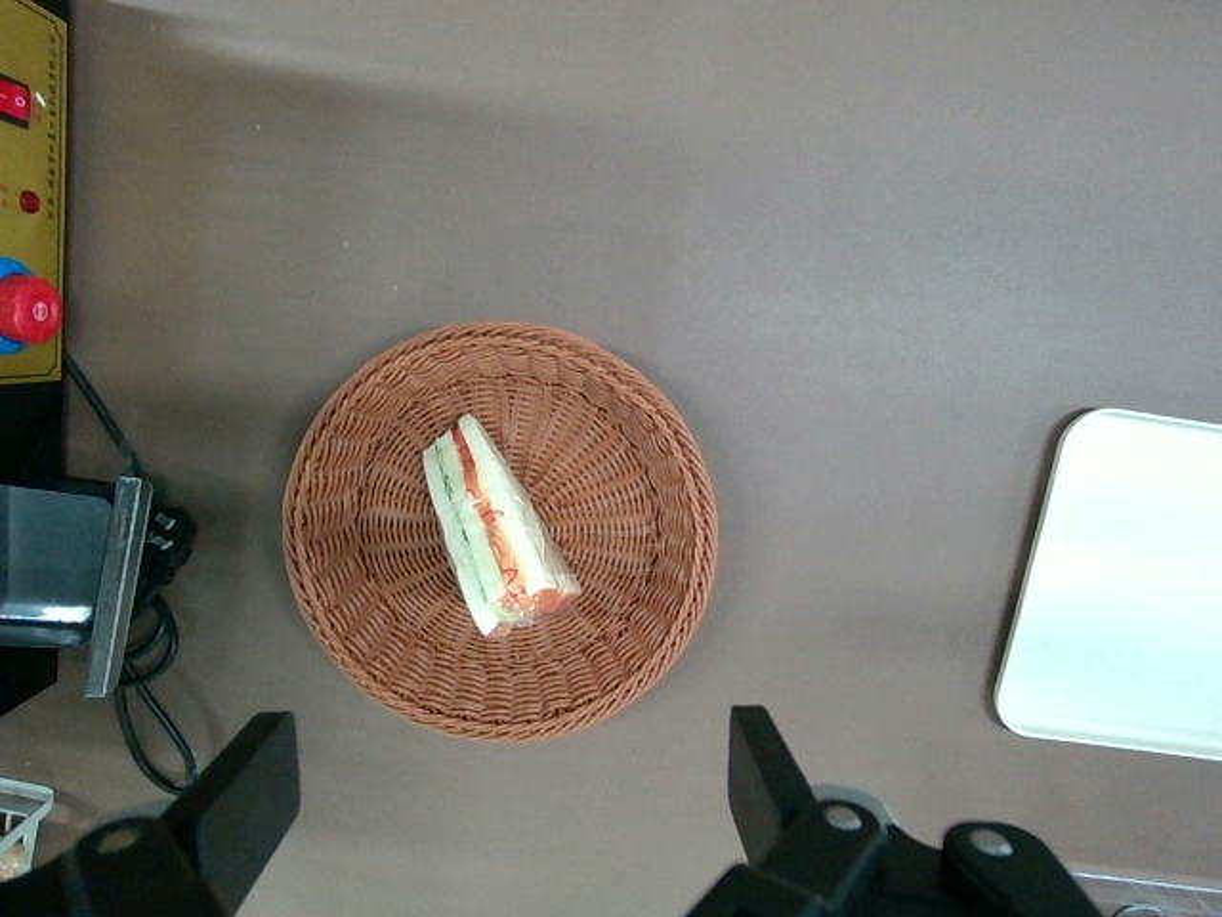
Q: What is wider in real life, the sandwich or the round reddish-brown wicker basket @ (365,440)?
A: round reddish-brown wicker basket
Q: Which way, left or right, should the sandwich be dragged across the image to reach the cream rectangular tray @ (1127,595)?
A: right
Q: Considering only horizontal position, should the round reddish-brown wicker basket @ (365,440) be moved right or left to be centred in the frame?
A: right
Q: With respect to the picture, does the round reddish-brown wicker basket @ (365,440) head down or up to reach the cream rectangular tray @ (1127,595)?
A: down
